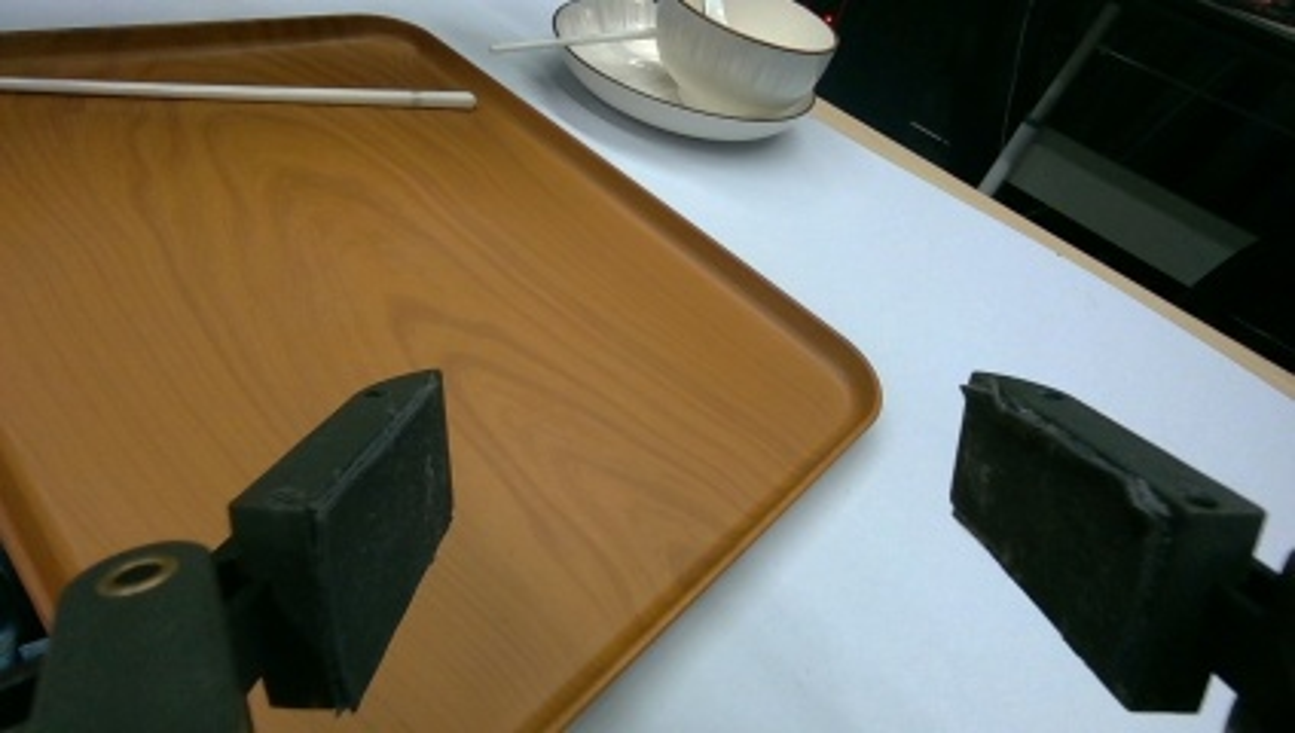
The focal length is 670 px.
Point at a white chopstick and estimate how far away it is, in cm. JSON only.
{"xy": [87, 87], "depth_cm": 29.4}
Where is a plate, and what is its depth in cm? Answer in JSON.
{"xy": [630, 90], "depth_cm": 38.4}
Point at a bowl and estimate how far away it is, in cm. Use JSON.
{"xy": [749, 62], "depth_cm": 37.9}
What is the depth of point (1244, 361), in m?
0.407
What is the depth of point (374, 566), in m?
0.075
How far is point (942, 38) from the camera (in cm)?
138.5
